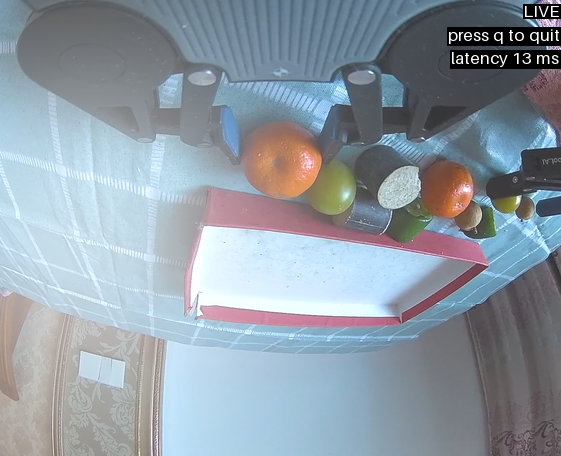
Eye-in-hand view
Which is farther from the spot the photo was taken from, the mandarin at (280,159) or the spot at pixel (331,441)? The spot at pixel (331,441)
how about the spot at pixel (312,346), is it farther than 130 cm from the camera No
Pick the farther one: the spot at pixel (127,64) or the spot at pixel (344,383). The spot at pixel (344,383)
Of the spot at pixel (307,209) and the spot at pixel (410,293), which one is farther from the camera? The spot at pixel (410,293)
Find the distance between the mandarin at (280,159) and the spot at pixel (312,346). 59.2 cm
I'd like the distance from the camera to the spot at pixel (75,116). 13.2 cm
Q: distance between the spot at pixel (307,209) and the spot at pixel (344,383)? 82.9 cm
